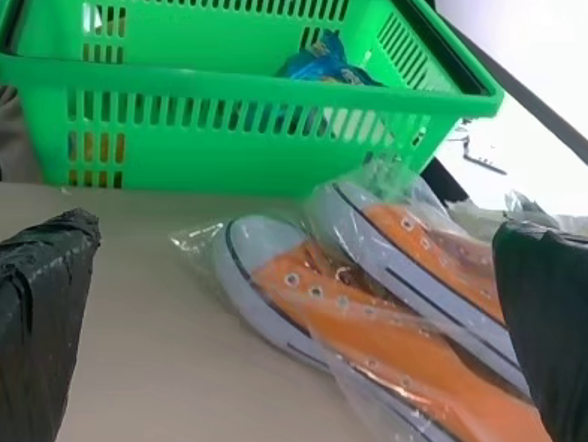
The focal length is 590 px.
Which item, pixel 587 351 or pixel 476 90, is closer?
pixel 587 351

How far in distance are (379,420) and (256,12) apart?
18.66 inches

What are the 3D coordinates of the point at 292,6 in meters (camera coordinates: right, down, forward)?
(-0.002, -0.244, 0.664)

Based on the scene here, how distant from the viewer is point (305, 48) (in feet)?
2.289

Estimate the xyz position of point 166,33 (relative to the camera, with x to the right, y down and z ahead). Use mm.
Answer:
(-144, -212, 647)

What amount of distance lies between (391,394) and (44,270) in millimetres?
316

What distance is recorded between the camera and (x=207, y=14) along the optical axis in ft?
2.108

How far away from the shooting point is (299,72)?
65.4 cm

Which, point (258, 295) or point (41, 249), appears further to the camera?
point (258, 295)

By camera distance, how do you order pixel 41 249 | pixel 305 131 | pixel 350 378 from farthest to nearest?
pixel 305 131, pixel 350 378, pixel 41 249

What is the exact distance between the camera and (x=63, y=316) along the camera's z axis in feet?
0.271

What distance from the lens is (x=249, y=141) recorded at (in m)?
0.453

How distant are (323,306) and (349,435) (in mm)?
77

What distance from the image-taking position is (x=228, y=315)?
383 millimetres

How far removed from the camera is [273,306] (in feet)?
1.259

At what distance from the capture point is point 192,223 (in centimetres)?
43.2

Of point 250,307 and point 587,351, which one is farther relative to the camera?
point 250,307

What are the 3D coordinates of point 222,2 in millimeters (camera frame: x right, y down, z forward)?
(-80, -243, 640)

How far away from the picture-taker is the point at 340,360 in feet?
1.218

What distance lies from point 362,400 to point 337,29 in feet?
1.551

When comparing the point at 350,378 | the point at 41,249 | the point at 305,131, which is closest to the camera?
the point at 41,249

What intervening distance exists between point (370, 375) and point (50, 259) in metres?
0.312
